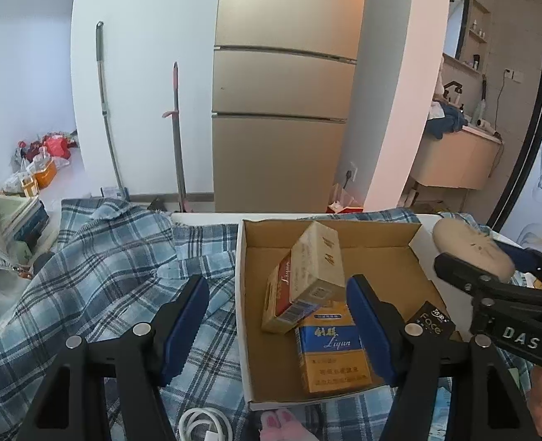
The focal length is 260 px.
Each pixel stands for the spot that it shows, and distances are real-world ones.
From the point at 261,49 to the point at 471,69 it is 1677 millimetres.
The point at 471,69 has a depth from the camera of 1188 millimetres.
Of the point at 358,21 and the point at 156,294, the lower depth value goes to the point at 156,294.
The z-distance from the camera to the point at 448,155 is 1149 millimetres.
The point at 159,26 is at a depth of 944 millimetres.
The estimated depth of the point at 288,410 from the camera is 155 millimetres.
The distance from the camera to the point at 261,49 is 725 millimetres.
